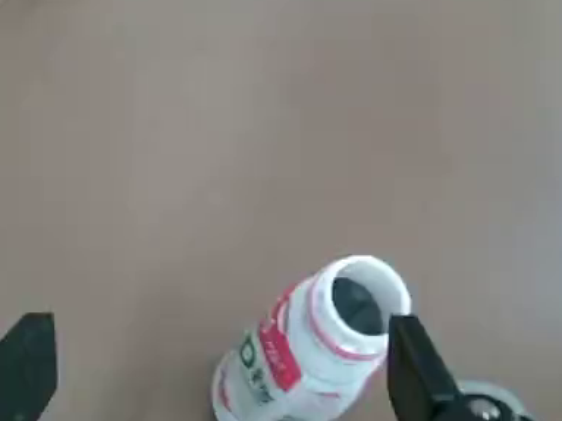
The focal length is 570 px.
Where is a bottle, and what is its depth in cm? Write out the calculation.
Position in the image: (298, 352)
Opposite edges: (270, 314), (357, 397)
Size in pixels = sqrt((357 - 270)^2 + (397 - 314)^2) = 120 px
Actual size ≈ 5.2 cm
Distance from the camera = focal length * actual size / size in pixels = 570 * 5.2 / 120 = 24.7 cm
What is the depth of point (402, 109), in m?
0.556
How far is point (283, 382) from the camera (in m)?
0.255
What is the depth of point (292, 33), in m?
0.585
